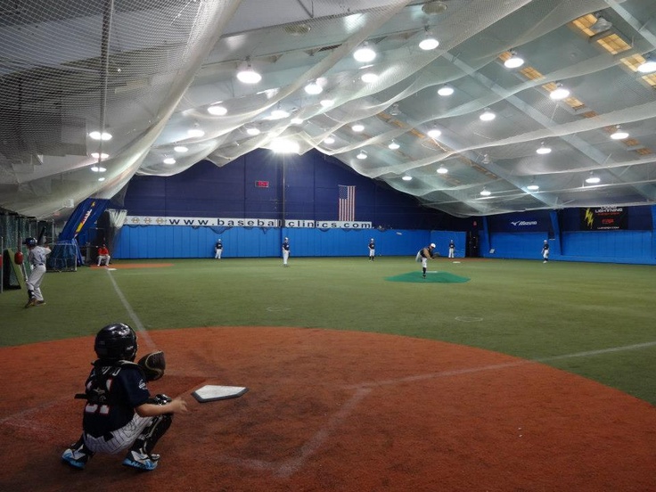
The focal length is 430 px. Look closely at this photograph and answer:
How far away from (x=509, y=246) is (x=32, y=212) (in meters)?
37.7

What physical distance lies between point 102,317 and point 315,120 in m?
15.8

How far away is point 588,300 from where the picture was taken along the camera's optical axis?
495 inches

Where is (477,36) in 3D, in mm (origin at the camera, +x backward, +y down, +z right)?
(-13695, -6625, 4732)

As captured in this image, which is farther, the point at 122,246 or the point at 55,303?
the point at 122,246

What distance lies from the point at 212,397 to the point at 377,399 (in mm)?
1822

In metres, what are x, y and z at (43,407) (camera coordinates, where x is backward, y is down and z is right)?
(-4.53, 1.70, -2.99)

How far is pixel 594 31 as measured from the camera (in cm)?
1442

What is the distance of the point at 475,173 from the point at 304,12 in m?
23.6

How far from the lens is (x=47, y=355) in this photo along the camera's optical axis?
6.53 m

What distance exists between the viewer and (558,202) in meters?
32.1

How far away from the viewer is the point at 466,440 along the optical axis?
12.5 feet

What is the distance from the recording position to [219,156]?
88.8 feet

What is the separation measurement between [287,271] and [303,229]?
1716 cm

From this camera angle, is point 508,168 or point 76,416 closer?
point 76,416

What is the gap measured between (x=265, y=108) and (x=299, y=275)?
8125mm

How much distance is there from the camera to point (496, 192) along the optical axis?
32094 millimetres

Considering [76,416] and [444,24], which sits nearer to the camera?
[76,416]

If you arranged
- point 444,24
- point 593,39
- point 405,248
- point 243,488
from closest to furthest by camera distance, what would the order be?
point 243,488, point 444,24, point 593,39, point 405,248

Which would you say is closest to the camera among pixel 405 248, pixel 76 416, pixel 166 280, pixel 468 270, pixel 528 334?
pixel 76 416

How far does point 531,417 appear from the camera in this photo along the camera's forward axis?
14.1ft

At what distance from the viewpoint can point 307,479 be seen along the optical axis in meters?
3.17

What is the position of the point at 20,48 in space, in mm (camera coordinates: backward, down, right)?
(-4883, -2231, -3480)
